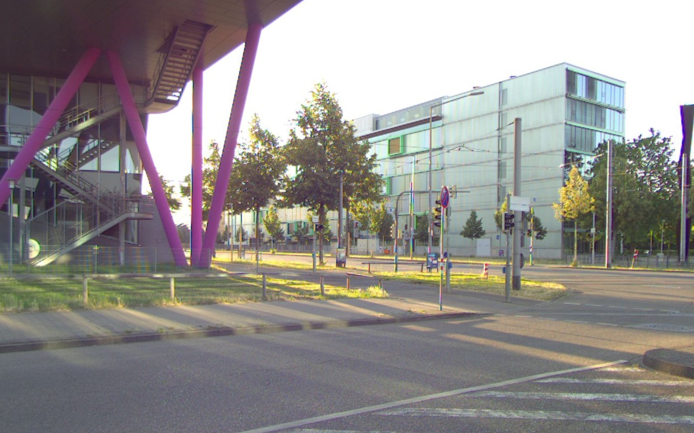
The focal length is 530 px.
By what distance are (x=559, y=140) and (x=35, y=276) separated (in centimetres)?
7257

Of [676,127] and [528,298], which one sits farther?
[676,127]

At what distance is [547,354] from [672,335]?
369cm

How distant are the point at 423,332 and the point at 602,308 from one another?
761 centimetres

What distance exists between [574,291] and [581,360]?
13593mm

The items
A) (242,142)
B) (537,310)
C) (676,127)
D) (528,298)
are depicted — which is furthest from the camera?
(676,127)

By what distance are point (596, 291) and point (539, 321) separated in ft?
30.2

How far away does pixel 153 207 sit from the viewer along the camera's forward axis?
1508 inches

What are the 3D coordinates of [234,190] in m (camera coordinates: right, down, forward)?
(-12.41, -2.78, 57.41)

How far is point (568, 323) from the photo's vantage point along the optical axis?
12.1 meters

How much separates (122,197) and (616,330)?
2817 centimetres

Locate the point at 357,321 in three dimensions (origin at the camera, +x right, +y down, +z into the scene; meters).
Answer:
(0.21, 2.24, 11.68)

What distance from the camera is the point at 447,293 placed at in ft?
61.1

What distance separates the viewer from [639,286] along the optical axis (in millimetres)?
22211

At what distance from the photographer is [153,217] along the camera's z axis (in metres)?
37.5

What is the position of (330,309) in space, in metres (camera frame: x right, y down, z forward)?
(-0.41, 2.14, 12.59)

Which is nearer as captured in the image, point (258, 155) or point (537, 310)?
point (537, 310)

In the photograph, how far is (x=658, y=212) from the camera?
2752 inches

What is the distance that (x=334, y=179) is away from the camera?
38.4 metres

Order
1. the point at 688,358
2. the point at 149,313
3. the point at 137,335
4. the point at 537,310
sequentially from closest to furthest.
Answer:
1. the point at 688,358
2. the point at 137,335
3. the point at 149,313
4. the point at 537,310

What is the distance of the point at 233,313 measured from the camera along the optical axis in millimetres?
11499

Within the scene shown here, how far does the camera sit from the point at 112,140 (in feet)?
118

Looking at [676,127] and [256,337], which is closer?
[256,337]
